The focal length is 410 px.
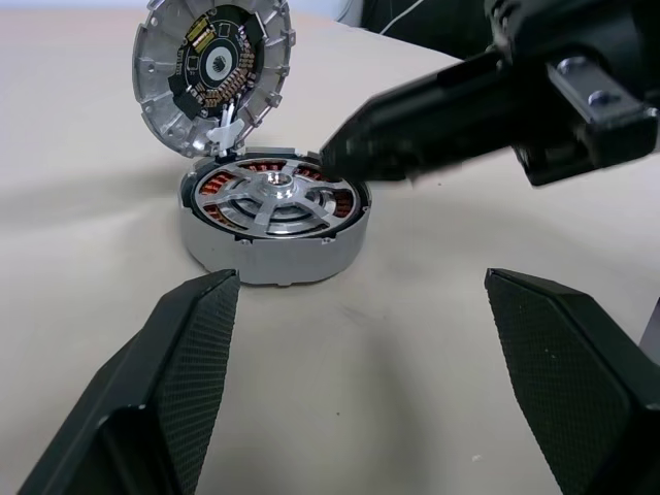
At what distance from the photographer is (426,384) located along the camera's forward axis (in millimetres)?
152

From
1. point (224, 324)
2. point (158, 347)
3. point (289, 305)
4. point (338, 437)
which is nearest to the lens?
point (158, 347)

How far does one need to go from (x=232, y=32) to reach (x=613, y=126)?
163 mm

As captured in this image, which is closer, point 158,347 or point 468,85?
point 158,347

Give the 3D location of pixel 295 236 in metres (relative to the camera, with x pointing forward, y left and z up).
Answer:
(0.174, 0.016, 0.006)

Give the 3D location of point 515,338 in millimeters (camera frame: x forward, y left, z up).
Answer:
(89, -40, -19)

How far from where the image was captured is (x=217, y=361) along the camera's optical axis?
84mm

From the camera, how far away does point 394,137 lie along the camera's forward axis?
14.0 centimetres

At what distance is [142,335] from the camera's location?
0.07m

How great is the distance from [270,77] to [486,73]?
0.421ft

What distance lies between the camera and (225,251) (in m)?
0.18

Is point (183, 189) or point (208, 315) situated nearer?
point (208, 315)

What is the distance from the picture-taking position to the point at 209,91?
194 mm

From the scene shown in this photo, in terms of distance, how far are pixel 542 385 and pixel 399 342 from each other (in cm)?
9.4

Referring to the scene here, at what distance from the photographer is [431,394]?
0.487 ft

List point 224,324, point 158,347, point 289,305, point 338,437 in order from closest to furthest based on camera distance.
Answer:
point 158,347 → point 224,324 → point 338,437 → point 289,305

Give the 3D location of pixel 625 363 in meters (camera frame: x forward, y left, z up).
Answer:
(0.060, -0.043, -0.017)

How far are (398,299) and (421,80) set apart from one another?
0.316 feet

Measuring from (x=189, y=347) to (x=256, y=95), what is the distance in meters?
0.18

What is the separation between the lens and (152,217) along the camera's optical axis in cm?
22.5

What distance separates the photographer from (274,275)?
0.18m

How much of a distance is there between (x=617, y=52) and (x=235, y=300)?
0.12 m
